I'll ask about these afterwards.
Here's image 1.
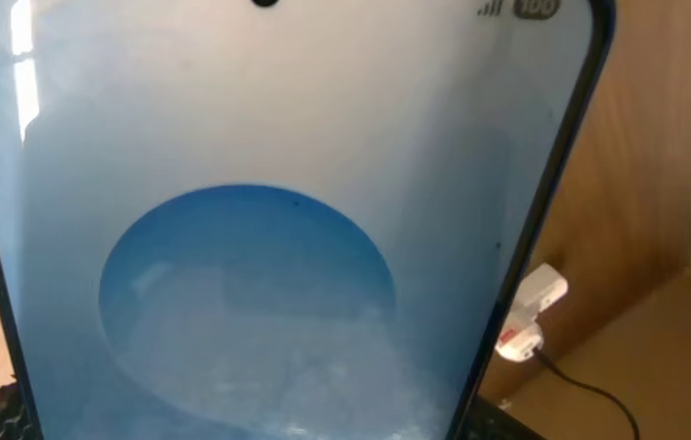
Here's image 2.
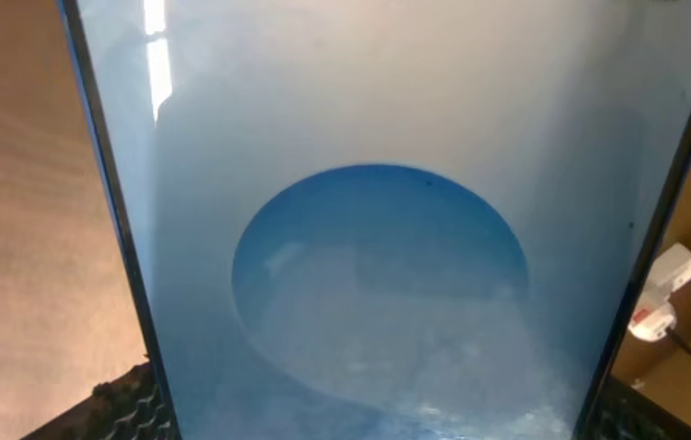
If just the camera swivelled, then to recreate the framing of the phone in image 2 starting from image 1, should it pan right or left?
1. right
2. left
2.
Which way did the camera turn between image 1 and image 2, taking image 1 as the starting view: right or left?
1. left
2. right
1.
